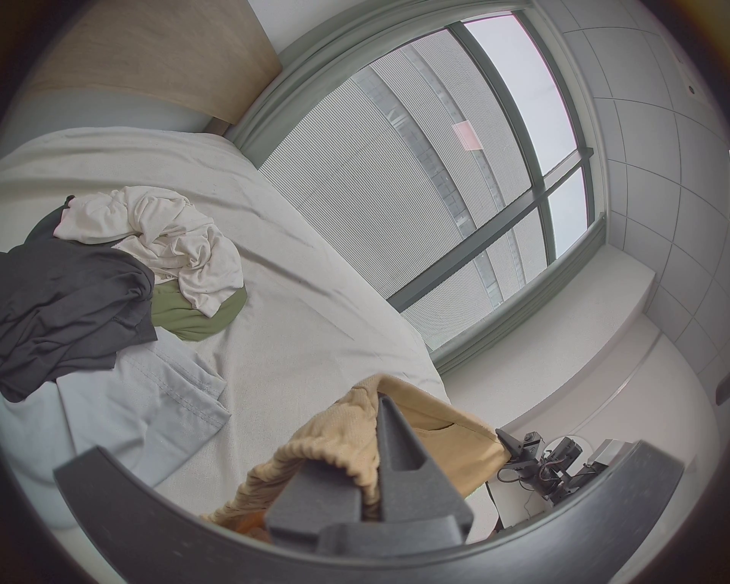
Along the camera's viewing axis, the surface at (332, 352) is four hundred ninety-two millimetres out.
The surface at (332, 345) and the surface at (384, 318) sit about five hundred ninety-seven millimetres from each other.
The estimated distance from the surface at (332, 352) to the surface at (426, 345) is one thousand five hundred fifty-two millimetres.
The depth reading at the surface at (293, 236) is seven hundred thirty-six millimetres.
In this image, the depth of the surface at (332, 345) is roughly five hundred eleven millimetres.
